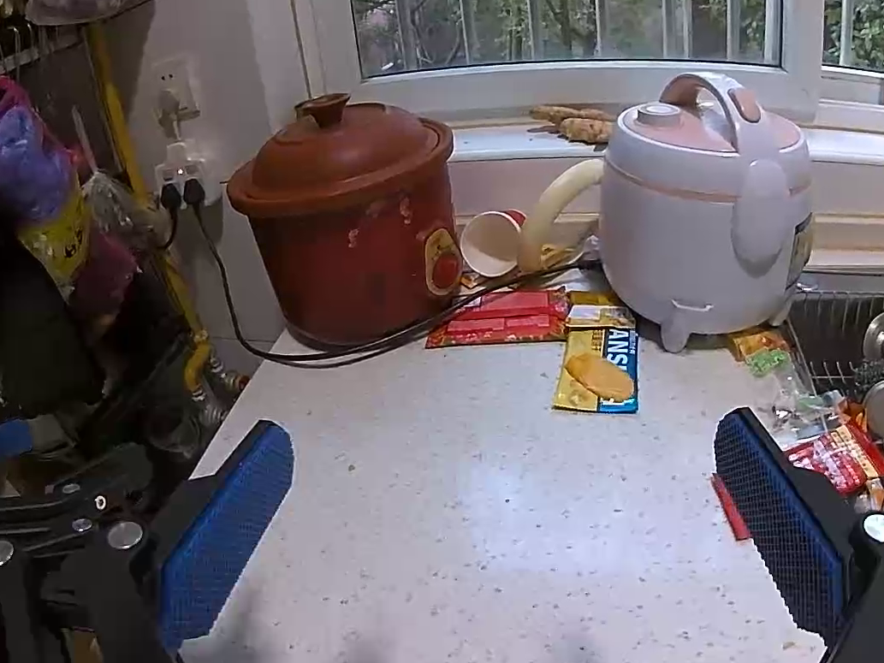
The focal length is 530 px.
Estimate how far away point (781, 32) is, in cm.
60.3
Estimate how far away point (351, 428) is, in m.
0.430
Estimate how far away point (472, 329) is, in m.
0.519
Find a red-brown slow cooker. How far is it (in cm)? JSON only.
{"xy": [344, 197], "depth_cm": 41.1}
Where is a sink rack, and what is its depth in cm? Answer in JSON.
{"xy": [829, 321], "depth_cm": 51.8}
